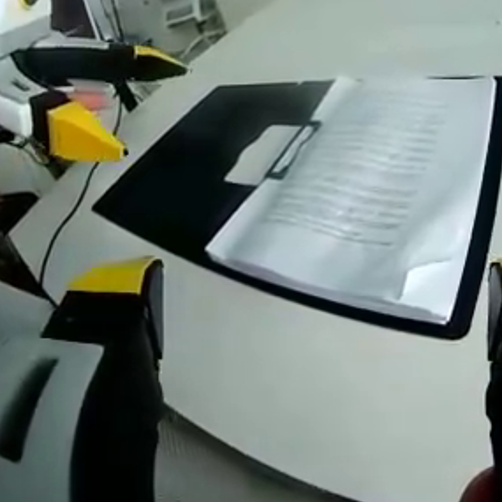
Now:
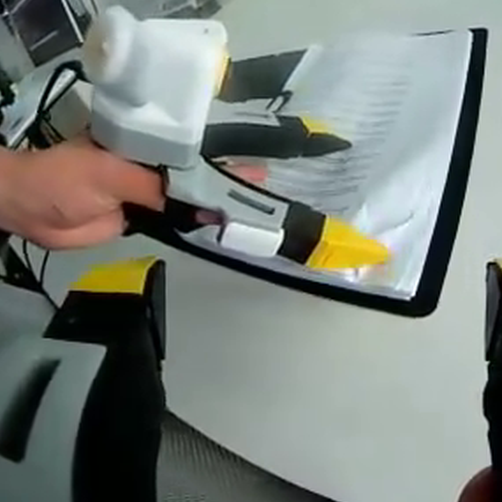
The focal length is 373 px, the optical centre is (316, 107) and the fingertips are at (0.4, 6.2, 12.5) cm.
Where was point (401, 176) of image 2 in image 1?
[442, 216]
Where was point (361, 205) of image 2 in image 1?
[404, 242]
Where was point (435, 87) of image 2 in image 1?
[466, 130]
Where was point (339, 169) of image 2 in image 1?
[375, 202]
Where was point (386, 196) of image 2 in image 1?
[428, 234]
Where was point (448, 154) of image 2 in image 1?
[476, 192]
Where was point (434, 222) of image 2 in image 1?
[465, 254]
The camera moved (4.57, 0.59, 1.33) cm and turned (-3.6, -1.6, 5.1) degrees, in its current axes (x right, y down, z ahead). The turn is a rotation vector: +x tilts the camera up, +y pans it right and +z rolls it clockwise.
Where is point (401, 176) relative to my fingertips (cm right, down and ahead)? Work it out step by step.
Same point in image 1: (442, 216)
Lens distortion: too large to triangulate
Depth ≈ 25.5 cm
Right of the camera ≈ 6.0 cm
Down from the camera ≈ 4.9 cm
Offset = (right, down, depth) − fingertips = (6.0, 4.9, 25.5) − (0.4, 6.2, 12.5) = (5.6, -1.3, 13.0) cm
Would the fingertips close on that exact spot? no
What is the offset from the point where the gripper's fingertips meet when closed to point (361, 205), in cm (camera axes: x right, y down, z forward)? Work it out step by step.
Same point in image 1: (404, 242)
Lens distortion: too large to triangulate
Depth ≈ 24.8 cm
Right of the camera ≈ 3.1 cm
Down from the camera ≈ 6.7 cm
Offset = (right, down, depth) − fingertips = (3.1, 6.7, 24.8) − (0.4, 6.2, 12.5) = (2.7, 0.5, 12.3) cm
Would the fingertips close on that exact spot? no
